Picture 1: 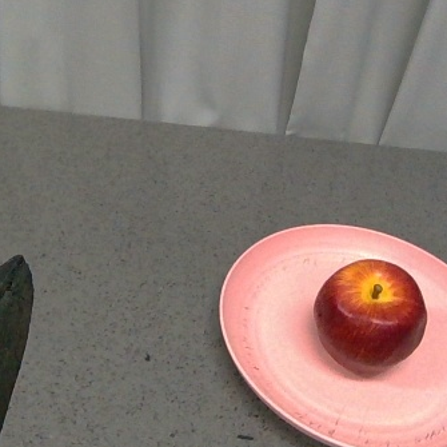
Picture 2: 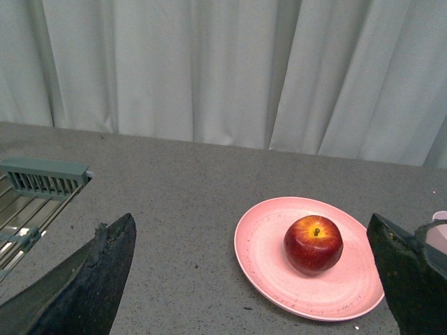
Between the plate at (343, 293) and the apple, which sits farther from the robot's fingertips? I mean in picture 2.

the plate

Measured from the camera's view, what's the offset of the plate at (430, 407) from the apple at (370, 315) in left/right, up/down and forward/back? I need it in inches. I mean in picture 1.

right: 2.0 inches / down: 2.9 inches / forward: 0.6 inches

